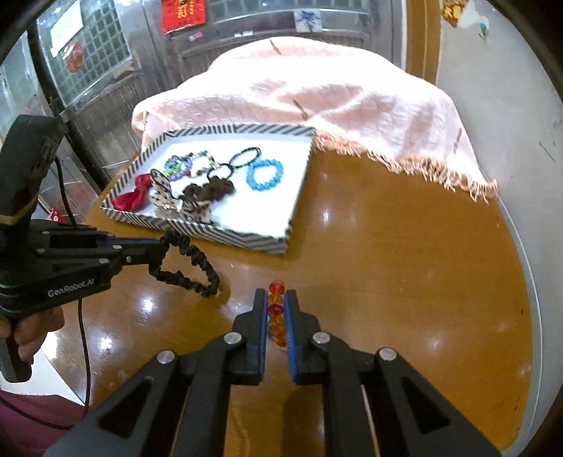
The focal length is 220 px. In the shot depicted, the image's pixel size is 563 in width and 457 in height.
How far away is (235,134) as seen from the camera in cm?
37.2

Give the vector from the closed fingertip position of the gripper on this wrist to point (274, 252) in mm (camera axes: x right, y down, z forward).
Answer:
(1, -23, 106)

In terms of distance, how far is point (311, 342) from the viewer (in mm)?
74

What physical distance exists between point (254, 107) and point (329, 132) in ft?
0.51

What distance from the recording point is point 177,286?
0.755 feet

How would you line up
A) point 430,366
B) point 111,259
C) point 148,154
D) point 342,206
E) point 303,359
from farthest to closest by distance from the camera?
point 148,154 > point 342,206 > point 430,366 > point 111,259 > point 303,359

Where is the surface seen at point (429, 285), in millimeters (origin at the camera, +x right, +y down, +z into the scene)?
(177, 51, 191)

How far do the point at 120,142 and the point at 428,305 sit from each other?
51.91 inches

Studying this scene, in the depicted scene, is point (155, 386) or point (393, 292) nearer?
point (155, 386)

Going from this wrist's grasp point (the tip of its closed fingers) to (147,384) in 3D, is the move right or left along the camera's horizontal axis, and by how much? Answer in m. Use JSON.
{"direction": "left", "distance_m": 0.041}

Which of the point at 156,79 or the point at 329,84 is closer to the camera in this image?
the point at 329,84

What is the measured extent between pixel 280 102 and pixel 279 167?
0.18 metres

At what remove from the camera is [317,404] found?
147mm

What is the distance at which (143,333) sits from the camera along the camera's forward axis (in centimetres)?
20.0

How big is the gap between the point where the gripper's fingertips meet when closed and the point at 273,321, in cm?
1.4

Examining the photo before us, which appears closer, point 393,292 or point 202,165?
point 393,292

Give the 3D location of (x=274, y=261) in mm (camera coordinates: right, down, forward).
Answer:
(2, 23, 236)

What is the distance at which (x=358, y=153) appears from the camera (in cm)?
33.1

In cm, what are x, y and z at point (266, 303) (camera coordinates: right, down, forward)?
(-0.3, 3.2, 10.5)

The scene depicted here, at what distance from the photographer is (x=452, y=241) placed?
21.4 cm

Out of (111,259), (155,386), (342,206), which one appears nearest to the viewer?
(155,386)

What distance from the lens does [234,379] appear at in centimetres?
6.4

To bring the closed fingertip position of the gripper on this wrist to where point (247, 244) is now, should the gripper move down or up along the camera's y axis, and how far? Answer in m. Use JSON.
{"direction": "up", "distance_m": 0.031}

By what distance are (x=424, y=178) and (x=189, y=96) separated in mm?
479

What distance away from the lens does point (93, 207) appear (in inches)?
14.26

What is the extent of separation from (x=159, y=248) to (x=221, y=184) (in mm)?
149

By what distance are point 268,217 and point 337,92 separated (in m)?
0.26
